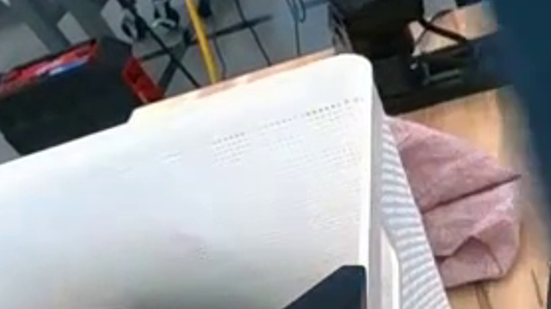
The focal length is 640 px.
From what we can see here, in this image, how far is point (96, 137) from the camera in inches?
16.43

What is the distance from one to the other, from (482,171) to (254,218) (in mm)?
196

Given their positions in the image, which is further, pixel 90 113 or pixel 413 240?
pixel 90 113

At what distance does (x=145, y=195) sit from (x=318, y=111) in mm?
129

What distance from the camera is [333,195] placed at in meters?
0.400

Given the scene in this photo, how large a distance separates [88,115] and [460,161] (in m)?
1.955

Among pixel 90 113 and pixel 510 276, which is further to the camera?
pixel 90 113

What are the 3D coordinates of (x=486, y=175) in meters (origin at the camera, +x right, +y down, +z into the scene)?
(0.169, 0.016, 0.495)

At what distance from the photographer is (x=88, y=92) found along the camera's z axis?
2.259m

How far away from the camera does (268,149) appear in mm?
390

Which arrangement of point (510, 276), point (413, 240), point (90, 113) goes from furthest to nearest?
1. point (90, 113)
2. point (510, 276)
3. point (413, 240)

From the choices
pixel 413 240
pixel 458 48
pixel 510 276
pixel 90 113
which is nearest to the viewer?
pixel 413 240

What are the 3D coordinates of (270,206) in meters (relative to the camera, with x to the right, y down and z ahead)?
(-0.002, 0.033, 0.414)

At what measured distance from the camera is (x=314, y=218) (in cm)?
41.3

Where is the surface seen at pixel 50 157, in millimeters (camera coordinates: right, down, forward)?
(-134, 3, 430)

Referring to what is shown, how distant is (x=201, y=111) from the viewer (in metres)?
0.384

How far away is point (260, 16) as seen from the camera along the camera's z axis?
2.927m

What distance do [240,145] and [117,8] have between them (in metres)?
2.897

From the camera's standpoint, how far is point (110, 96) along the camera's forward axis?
2255 millimetres

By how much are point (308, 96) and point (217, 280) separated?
16.3 centimetres

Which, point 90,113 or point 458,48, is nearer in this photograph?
point 458,48

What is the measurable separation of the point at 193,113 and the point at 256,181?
56 mm

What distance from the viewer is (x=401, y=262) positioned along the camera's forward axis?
30.9 centimetres
